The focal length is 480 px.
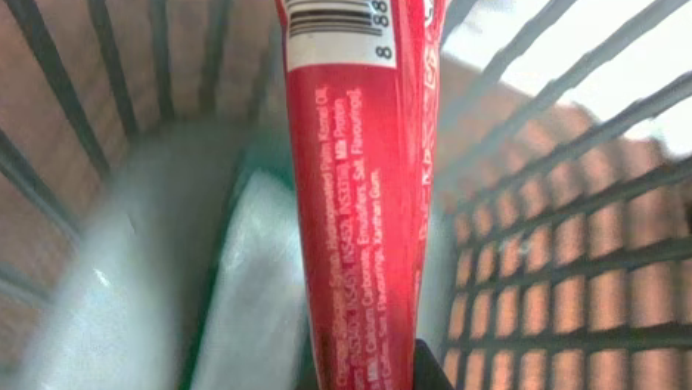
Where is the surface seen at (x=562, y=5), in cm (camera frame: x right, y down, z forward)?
(9.0, -7.8, 19.4)

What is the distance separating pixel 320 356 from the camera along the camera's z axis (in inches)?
2.51

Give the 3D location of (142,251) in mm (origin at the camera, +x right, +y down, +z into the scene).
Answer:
(-115, 32, 275)

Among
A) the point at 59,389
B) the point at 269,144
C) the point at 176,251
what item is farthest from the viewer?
the point at 269,144

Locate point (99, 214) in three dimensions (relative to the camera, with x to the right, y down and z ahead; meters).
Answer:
(-0.137, 0.011, 0.272)

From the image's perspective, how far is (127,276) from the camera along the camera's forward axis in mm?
269

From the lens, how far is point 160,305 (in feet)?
0.886

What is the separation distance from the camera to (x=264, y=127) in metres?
0.325

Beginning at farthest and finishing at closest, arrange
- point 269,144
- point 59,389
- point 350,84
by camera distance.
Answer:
point 269,144 > point 59,389 > point 350,84

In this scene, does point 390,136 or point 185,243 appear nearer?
point 390,136

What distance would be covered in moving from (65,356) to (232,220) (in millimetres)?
111

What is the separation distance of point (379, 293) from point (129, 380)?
240mm

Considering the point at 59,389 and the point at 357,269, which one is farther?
the point at 59,389

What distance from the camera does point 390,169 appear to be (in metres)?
0.062

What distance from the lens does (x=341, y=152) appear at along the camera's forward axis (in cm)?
6.0

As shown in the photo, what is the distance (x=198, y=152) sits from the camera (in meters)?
0.305

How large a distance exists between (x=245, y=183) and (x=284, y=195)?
0.085 ft

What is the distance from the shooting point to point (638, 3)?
180 mm

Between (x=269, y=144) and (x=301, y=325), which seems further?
(x=269, y=144)

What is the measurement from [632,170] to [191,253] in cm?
24.0

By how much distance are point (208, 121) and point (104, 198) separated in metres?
0.079

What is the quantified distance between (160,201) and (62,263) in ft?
0.194

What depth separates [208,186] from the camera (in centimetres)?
30.0
